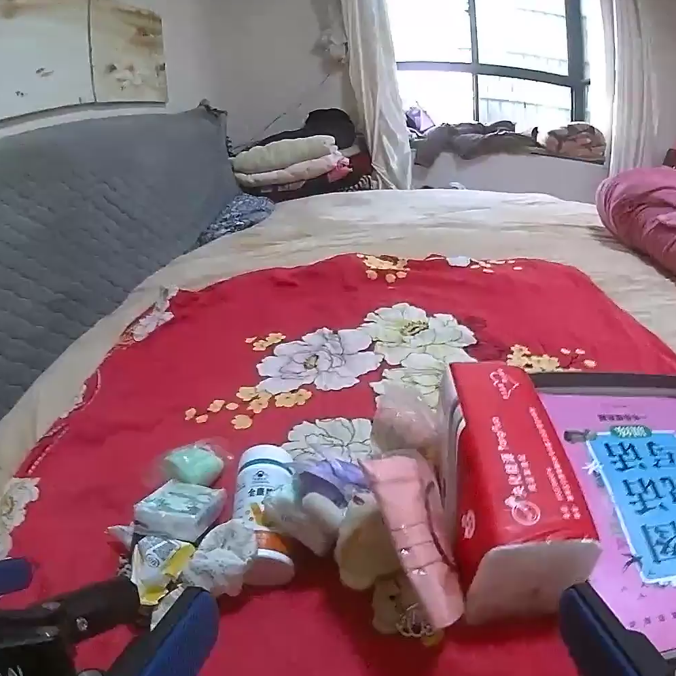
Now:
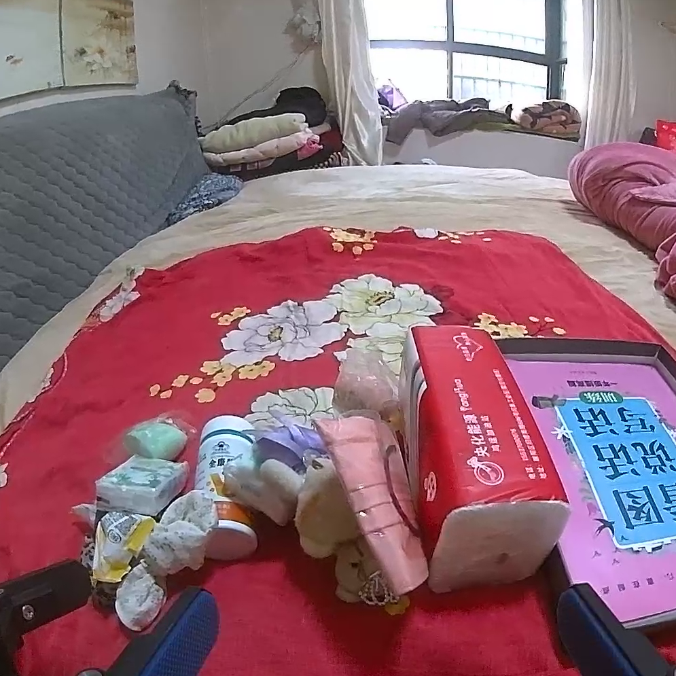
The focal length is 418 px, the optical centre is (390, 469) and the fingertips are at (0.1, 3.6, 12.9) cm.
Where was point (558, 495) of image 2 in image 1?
[591, 534]
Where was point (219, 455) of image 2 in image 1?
[259, 485]
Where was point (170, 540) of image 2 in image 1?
[210, 567]
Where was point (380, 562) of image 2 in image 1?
[419, 597]
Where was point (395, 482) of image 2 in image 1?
[435, 520]
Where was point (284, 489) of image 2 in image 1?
[325, 522]
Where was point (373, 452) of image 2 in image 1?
[415, 492]
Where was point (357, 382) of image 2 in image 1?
[396, 417]
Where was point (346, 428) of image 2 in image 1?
[389, 469]
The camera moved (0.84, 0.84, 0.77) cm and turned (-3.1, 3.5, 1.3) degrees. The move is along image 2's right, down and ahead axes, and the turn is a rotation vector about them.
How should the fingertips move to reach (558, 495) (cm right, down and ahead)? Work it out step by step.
In image 1: (591, 534)
Lens distortion: too large to triangulate
Depth ≈ 20.9 cm
Right of the camera ≈ 8.9 cm
Down from the camera ≈ 1.4 cm
Offset = (right, down, depth) − fingertips = (8.9, 1.4, 20.9) − (0.1, 3.6, 12.9) = (8.8, -2.2, 8.0) cm
Would closing now pinch that exact spot? no
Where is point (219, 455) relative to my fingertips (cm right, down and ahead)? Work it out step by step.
In image 1: (259, 485)
Lens distortion: too large to triangulate
Depth ≈ 29.0 cm
Right of the camera ≈ -12.6 cm
Down from the camera ≈ -1.0 cm
Offset = (right, down, depth) − fingertips = (-12.6, -1.0, 29.0) − (0.1, 3.6, 12.9) = (-12.7, -4.6, 16.1) cm
Would closing now pinch that exact spot? no
